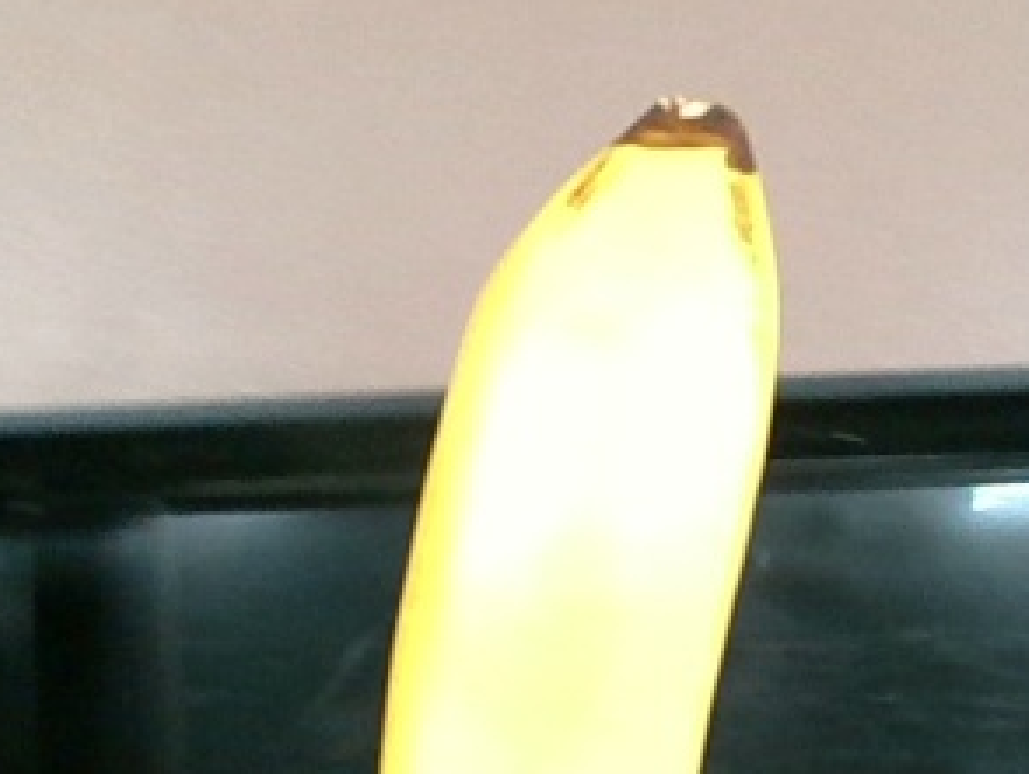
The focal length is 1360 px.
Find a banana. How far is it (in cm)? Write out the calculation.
Pixel: (603, 439)
Edge pixels: (394, 668), (709, 711)
Span in the image = sqrt((709 - 394)**2 + (711 - 668)**2) = 318 px
Physical span ~ 3.4 cm
Distance from the camera = focal length * physical span / span in the image = 1360 * 3.4 / 318 = 14.5 cm
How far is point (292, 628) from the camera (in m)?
0.331
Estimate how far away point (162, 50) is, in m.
0.340
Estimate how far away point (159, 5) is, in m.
0.341
